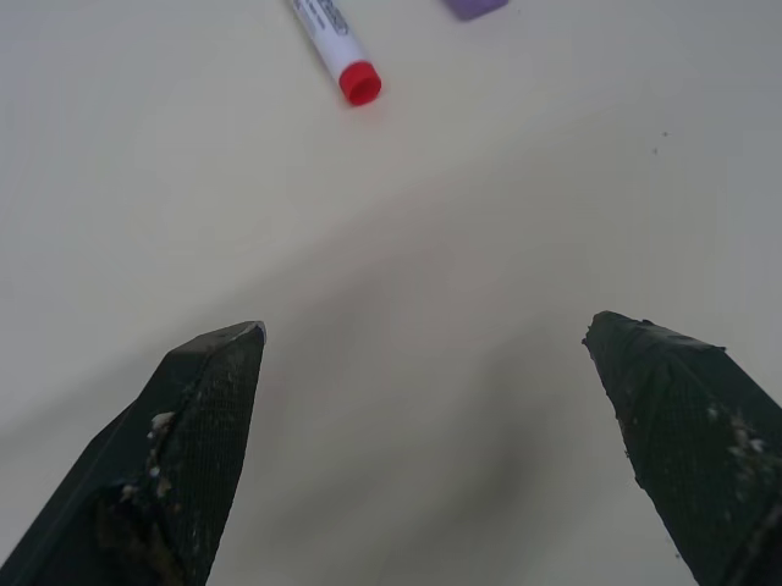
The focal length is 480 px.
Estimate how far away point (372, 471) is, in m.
0.115
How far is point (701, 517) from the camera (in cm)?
6.7
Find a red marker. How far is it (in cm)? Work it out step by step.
Pixel: (332, 40)
Edges: (320, 57), (353, 37)
Size in pixels = sqrt((353 - 320)**2 + (57 - 37)**2) = 39 px
True size ~ 1.4 cm
Distance = focal length * true size / size in pixels = 480 * 1.4 / 39 = 17.2 cm
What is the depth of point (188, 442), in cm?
6.5
